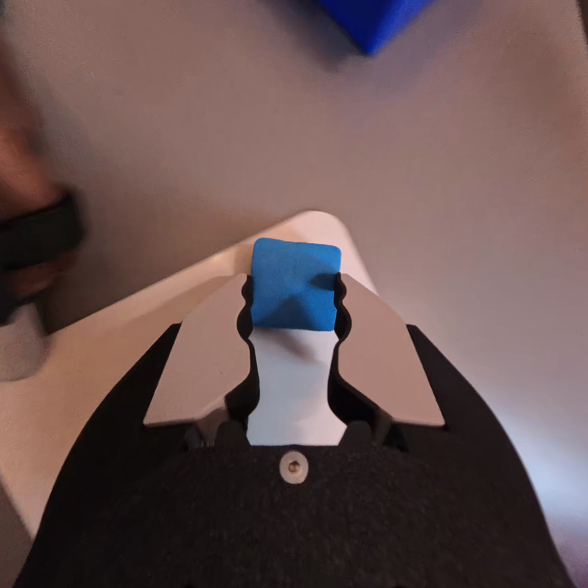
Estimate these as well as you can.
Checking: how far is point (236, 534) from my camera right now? 1.6 in
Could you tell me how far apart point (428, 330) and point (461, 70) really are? 7.8 in
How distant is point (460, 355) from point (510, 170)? 5.8 in
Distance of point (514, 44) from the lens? 7.7 in
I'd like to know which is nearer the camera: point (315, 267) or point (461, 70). point (315, 267)
